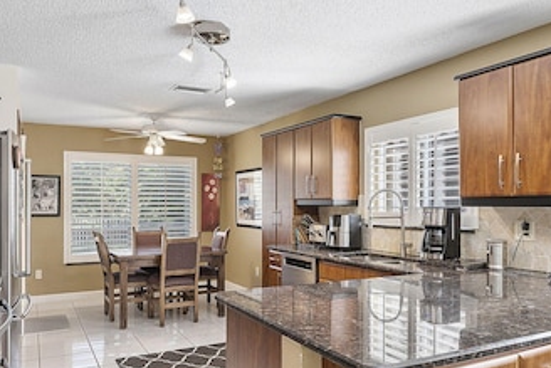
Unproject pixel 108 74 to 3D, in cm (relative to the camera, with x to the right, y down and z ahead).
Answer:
(-144, -93, 413)

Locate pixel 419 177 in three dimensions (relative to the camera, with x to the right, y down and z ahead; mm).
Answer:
(1197, -47, 3933)

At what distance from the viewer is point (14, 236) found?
2.78 metres

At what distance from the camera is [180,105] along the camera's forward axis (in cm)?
533

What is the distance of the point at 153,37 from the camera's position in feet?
10.6

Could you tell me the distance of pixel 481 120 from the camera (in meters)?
2.93

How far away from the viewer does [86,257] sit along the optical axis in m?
6.65

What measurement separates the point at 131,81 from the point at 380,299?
3247mm

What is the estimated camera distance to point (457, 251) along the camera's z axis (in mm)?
3410

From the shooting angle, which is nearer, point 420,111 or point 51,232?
point 420,111

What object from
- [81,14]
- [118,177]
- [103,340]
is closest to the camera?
[81,14]

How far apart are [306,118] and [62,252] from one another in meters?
3.84

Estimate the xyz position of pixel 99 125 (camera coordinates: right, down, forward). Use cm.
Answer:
(-243, -80, 657)

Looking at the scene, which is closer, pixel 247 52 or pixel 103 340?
pixel 247 52

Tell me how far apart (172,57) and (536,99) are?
2.53 meters

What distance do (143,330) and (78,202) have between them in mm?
2637

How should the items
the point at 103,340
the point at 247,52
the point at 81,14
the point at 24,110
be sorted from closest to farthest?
the point at 81,14, the point at 247,52, the point at 103,340, the point at 24,110

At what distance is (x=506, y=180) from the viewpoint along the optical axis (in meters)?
2.77

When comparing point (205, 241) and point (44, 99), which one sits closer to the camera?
point (44, 99)

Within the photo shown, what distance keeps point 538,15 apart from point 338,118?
6.49 feet

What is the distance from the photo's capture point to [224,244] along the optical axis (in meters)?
5.73

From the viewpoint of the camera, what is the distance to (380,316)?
5.59 feet

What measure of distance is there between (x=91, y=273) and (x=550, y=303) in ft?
20.0
